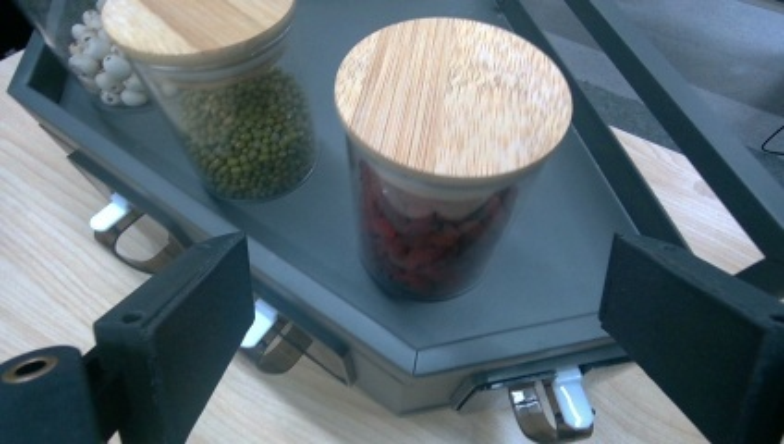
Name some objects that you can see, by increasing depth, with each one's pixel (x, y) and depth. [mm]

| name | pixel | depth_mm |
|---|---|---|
| glass jar with wooden lid | [448, 123] | 108 |
| glass jar with wooden lid | [245, 124] | 156 |
| dark gray tray rack | [533, 311] | 160 |
| glass jar with wooden lid | [73, 30] | 169 |

